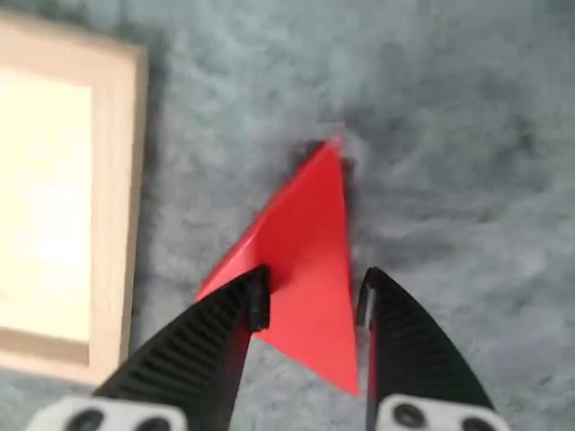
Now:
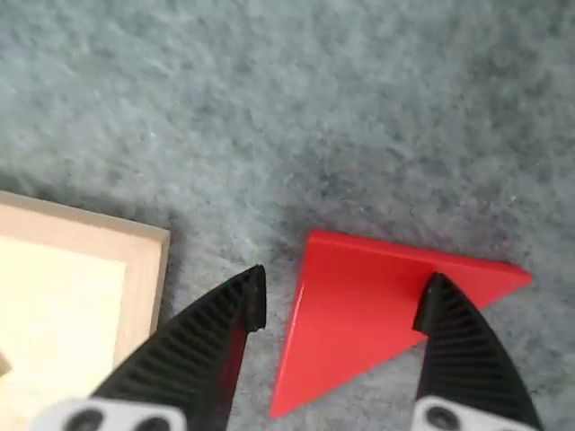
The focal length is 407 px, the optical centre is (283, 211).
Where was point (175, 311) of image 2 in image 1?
[159, 152]
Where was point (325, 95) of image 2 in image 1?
out of view
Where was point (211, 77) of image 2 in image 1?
out of view
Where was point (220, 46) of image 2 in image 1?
out of view
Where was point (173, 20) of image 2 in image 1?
out of view
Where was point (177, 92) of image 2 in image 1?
out of view
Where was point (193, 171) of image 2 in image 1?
out of view
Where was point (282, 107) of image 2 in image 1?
out of view
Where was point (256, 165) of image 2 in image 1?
out of view
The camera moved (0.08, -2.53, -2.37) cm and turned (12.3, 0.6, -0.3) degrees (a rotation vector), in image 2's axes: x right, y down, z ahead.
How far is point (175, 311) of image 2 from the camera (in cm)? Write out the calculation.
Match in image 1: (159, 152)
Lens distortion: small
Without the rotation = (159, 152) rotated by (-12.3, -0.6, 0.3) degrees = (155, 239)
Shift in y = 239 - 311 = -72 px
Pixels from centre = 239 - 211 = 28 px
Depth = (focal length * move down - pixels from centre * move ahead) / shift = (407 * (-2.53) - 28 * (-2.37)) / (-72) = (-1029.71 - (-66.36)) / (-72) = -963.35 / (-72) = 13.4 cm
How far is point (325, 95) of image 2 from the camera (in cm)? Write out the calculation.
Match in image 1: out of view, so can't triangulate
Depth by eye ~ 10.9 cm
